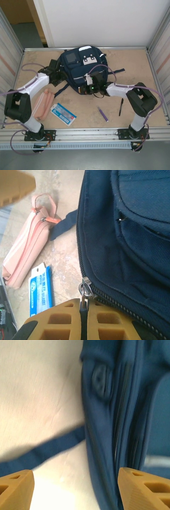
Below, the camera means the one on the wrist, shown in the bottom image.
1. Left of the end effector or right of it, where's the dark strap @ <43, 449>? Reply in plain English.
To grasp the dark strap @ <43, 449>, the jaws have to slide left.
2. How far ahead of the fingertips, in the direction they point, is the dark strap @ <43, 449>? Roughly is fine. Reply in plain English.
The gripper's remaining advance to be level with the dark strap @ <43, 449> is 7 cm.
